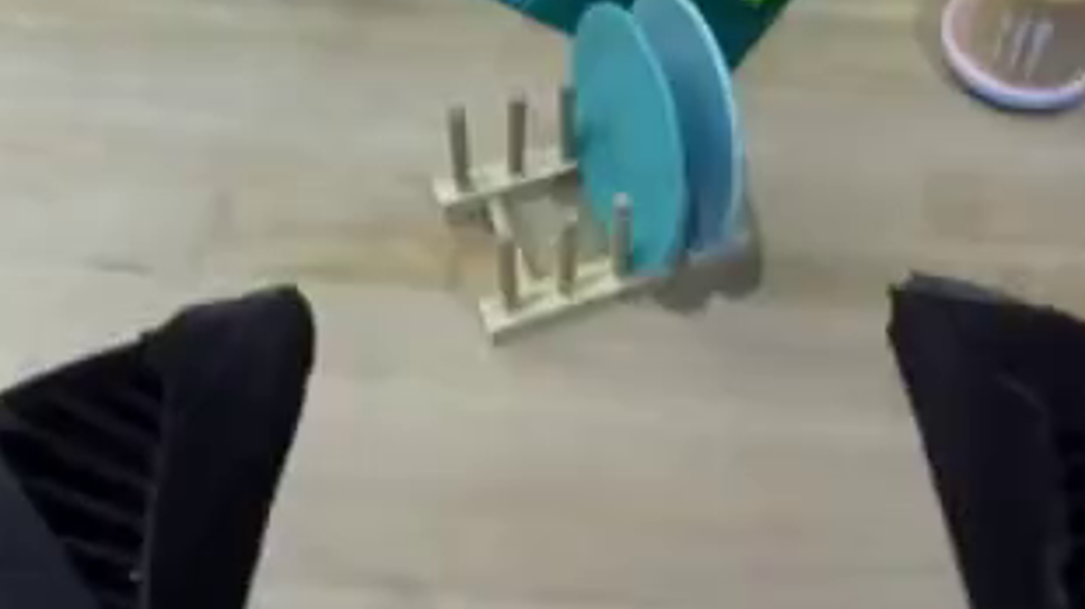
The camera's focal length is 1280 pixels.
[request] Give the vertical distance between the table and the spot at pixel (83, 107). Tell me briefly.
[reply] Its height is 0.0 cm.
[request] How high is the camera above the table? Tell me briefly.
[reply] It's 49.7 cm up.
